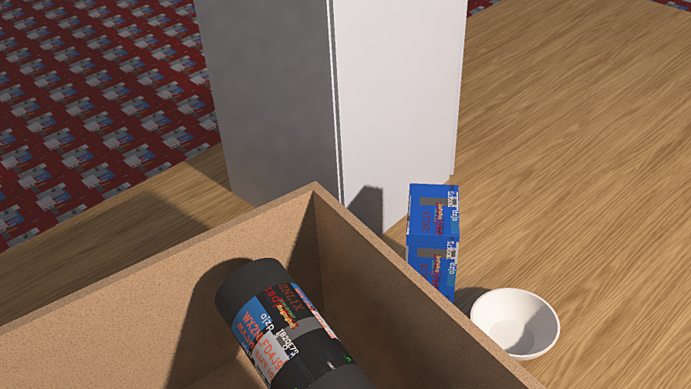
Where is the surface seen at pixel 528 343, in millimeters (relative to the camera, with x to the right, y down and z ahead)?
(240, 196, 853)

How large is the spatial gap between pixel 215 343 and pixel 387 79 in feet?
1.333

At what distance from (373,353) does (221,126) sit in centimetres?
43.9

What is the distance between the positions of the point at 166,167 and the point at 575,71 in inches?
54.55

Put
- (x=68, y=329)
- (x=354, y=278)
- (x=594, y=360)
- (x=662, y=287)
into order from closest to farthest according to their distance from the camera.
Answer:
1. (x=68, y=329)
2. (x=354, y=278)
3. (x=594, y=360)
4. (x=662, y=287)

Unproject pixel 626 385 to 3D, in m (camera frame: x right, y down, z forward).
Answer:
(0.347, 0.236, 0.804)

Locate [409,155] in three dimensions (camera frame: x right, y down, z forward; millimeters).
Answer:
(97, -59, 991)

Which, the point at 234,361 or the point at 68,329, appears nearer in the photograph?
the point at 68,329

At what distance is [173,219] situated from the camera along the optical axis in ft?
3.541

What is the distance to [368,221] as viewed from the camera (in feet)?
3.216

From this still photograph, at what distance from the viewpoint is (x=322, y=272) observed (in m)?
0.861

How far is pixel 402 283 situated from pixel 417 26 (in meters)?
0.370

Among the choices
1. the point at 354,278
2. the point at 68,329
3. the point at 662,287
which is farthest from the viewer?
the point at 662,287

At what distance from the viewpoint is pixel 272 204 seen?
0.758 metres

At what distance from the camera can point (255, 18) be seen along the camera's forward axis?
828mm

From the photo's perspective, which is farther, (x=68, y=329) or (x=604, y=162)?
(x=604, y=162)

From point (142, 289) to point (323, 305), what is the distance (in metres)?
0.286

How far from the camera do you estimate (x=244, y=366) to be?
0.846m

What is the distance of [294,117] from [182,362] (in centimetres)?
34.6

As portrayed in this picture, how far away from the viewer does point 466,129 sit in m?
1.245

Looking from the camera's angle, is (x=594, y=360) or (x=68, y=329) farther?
(x=594, y=360)

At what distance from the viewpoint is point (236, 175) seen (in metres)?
1.084

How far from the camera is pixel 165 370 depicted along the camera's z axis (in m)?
0.786
